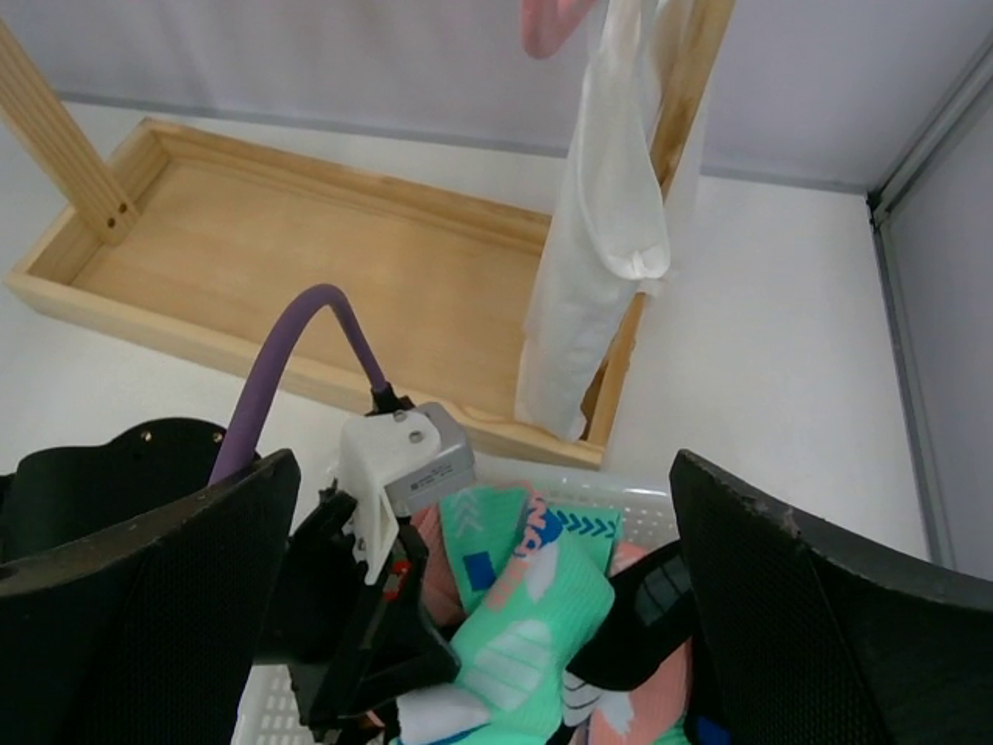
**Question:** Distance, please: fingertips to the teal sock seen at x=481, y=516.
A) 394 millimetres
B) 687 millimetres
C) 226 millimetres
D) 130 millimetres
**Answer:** C

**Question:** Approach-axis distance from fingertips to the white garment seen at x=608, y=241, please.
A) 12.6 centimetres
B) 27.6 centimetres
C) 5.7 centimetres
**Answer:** A

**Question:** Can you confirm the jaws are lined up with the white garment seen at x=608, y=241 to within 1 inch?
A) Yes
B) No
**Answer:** B

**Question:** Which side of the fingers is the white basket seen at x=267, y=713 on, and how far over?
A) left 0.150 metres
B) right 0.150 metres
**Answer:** A

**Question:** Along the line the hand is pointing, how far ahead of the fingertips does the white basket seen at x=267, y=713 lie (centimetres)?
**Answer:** 0.7 centimetres.

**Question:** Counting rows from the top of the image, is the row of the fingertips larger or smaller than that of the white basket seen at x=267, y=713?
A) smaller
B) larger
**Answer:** A

